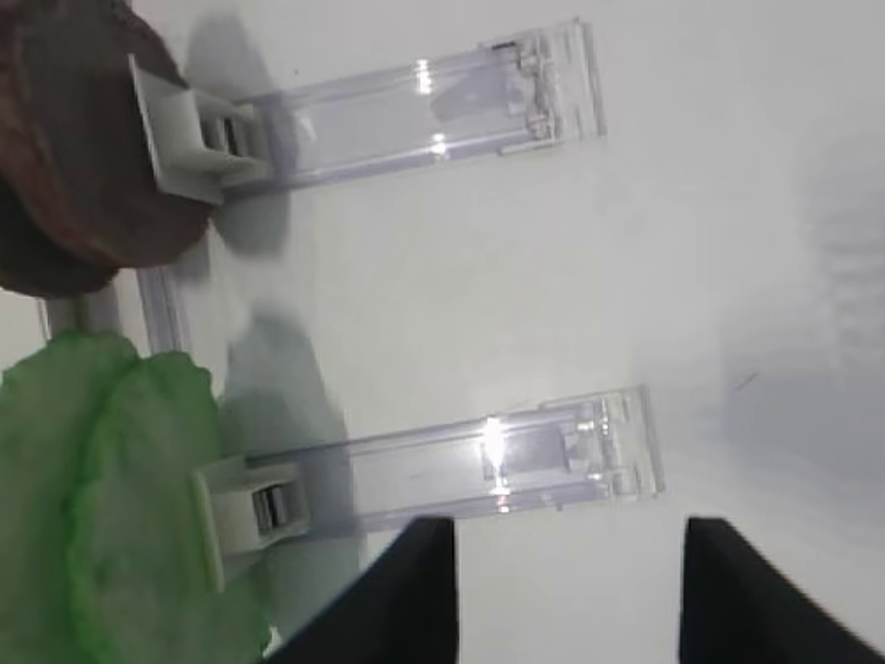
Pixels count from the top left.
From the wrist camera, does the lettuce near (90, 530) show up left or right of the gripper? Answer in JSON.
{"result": "left"}
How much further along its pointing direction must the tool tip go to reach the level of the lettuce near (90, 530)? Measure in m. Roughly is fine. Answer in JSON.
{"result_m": 0.09}
